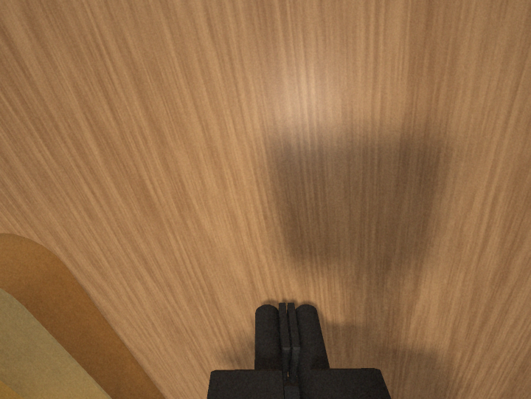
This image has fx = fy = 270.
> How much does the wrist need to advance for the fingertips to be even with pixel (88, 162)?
9 millimeters.
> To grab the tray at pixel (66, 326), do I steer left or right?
Left.
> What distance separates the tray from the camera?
99 millimeters.
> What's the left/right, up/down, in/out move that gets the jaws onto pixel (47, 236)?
84 millimeters to the left, 28 millimeters up and 14 millimeters forward.
